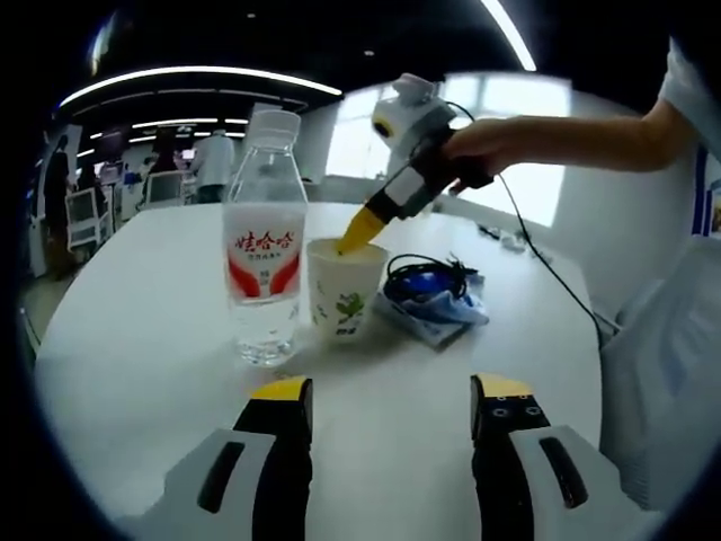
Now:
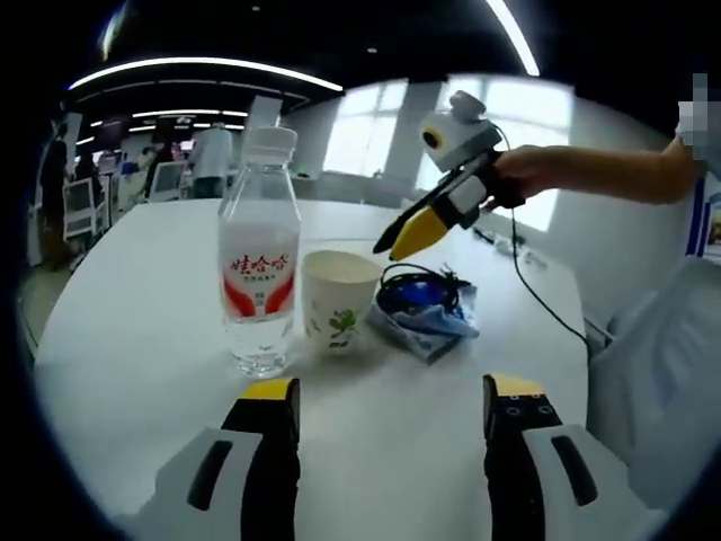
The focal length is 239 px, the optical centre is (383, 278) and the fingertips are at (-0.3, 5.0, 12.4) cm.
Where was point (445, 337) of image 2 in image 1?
[454, 325]
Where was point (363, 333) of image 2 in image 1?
[371, 319]
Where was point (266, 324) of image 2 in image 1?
[272, 305]
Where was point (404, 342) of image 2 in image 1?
[413, 329]
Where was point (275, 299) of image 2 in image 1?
[280, 278]
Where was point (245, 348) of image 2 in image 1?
[250, 333]
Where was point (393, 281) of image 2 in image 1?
[399, 273]
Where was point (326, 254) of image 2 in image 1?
[330, 241]
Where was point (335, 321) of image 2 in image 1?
[342, 305]
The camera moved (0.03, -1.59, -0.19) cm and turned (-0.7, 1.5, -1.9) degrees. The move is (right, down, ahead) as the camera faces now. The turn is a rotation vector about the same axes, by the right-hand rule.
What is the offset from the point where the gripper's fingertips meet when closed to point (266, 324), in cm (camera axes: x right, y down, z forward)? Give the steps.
Match in image 1: (272, 305)
Lens distortion: too large to triangulate
Depth ≈ 13.9 cm
Right of the camera ≈ -7.6 cm
Down from the camera ≈ 3.0 cm
From the fingertips = (right, down, depth) − fingertips = (-7.6, 3.0, 13.9) − (-0.3, 5.0, 12.4) = (-7.3, -2.0, 1.5) cm
Between the fingers? no
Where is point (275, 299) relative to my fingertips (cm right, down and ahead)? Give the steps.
Match in image 1: (280, 278)
Lens distortion: too large to triangulate
Depth ≈ 13.5 cm
Right of the camera ≈ -6.6 cm
Down from the camera ≈ 1.3 cm
From the fingertips = (right, down, depth) − fingertips = (-6.6, 1.3, 13.5) − (-0.3, 5.0, 12.4) = (-6.3, -3.7, 1.1) cm
Between the fingers? no
